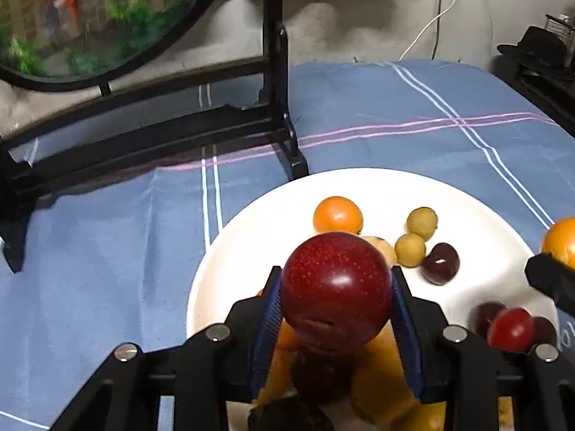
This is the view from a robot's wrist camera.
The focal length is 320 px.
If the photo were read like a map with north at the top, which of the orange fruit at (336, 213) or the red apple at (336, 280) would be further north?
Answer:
the orange fruit
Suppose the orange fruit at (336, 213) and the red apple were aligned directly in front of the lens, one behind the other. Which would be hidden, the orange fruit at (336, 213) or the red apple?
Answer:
the orange fruit
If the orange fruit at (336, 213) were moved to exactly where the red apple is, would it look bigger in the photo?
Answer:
yes
